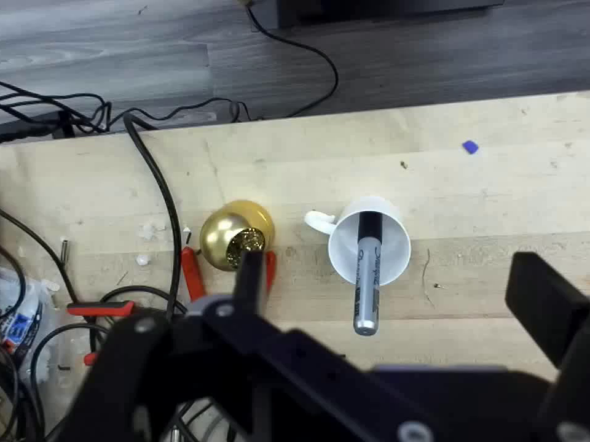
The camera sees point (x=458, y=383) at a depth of 4 inches.
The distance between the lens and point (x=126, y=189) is 20 inches.
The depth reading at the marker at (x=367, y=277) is 15 inches.
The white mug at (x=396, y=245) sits 16 inches from the camera.
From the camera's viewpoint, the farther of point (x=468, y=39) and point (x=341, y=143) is point (x=468, y=39).
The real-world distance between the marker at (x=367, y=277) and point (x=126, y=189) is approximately 12 inches.
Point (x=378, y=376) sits 4 inches from the camera.
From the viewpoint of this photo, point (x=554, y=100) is 16 inches away.
